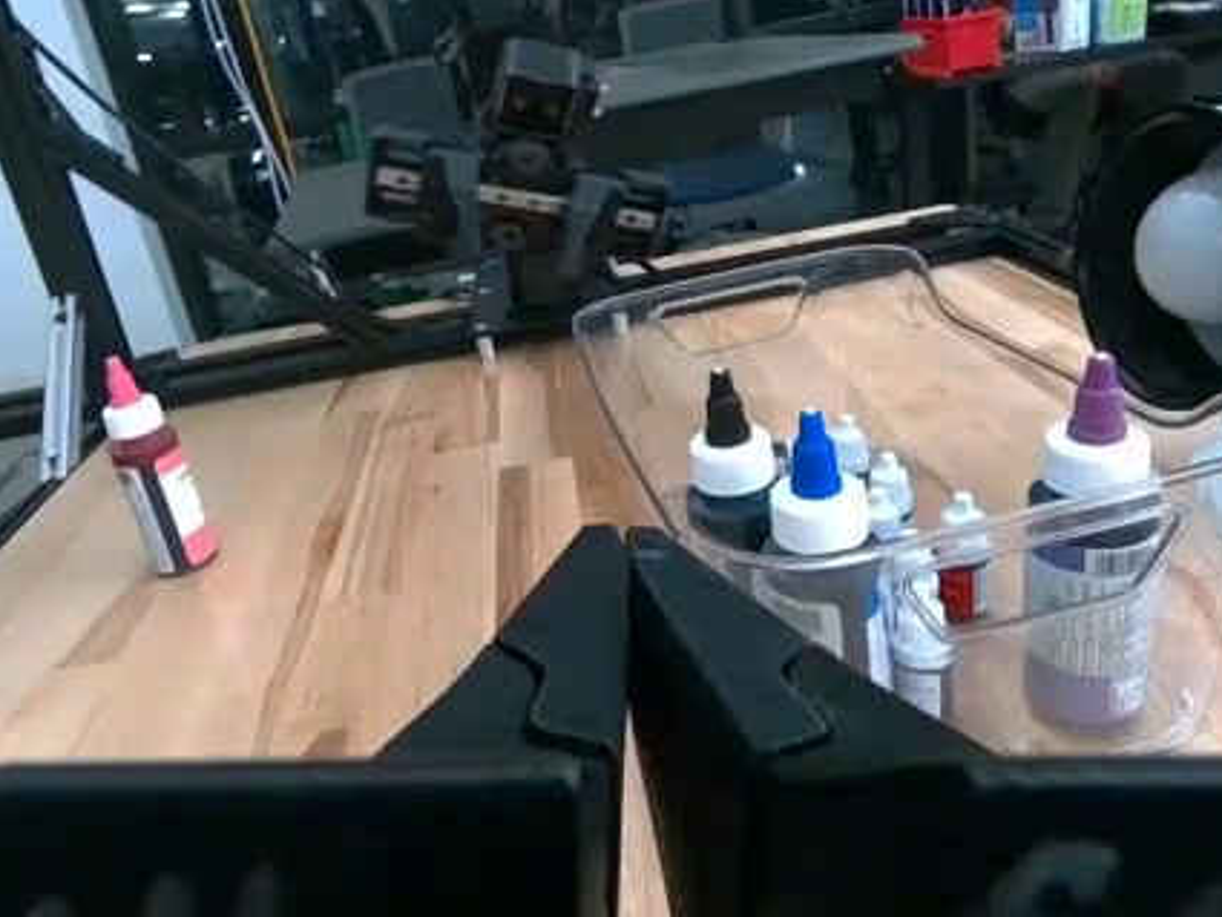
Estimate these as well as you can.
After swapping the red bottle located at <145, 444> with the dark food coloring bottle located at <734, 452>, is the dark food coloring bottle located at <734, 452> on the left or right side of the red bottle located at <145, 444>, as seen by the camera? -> left
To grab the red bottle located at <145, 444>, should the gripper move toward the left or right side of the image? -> left
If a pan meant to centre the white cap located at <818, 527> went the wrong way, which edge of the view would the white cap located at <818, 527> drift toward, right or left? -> right
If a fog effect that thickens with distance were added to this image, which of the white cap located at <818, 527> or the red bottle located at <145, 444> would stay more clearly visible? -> the white cap
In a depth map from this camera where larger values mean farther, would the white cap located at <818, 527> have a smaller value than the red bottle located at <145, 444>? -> yes
